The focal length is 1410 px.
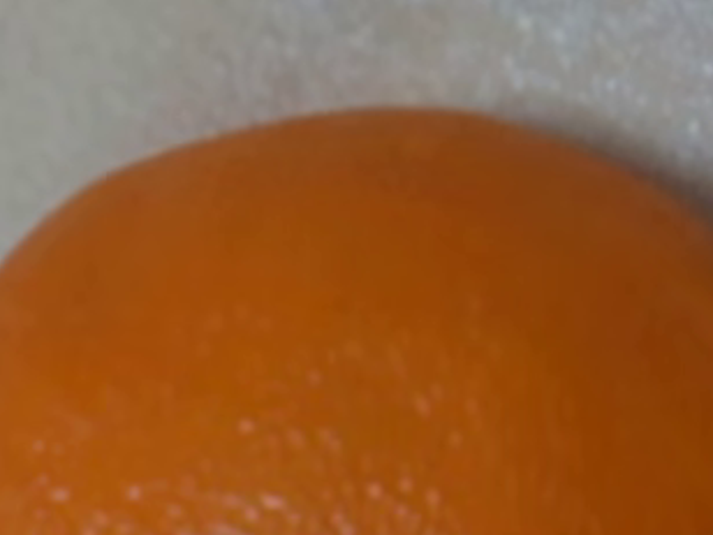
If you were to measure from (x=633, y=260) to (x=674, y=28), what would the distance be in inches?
1.46

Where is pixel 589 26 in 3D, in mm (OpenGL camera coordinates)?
(20, 20, -119)

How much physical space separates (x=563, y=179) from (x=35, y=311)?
3.5 centimetres

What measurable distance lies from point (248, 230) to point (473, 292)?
0.015 meters

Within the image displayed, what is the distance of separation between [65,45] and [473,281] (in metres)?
0.053

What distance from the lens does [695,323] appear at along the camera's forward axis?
0.088m

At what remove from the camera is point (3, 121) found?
0.124 m

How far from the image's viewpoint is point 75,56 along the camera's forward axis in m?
0.121

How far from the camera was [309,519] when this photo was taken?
0.078 m

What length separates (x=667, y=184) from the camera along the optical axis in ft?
0.407

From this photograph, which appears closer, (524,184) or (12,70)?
(524,184)

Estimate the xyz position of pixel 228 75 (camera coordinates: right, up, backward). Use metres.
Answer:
(-0.011, 0.017, -0.121)

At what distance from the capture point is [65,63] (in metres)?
0.121

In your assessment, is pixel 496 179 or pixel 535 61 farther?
pixel 535 61

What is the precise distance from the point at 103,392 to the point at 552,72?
0.055 metres

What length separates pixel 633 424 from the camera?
82 mm

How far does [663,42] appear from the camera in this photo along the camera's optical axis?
11.9 centimetres

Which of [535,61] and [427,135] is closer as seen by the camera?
[427,135]

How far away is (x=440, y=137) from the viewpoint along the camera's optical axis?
9.6 centimetres

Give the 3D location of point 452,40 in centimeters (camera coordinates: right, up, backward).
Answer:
(0.8, 1.9, -12.0)
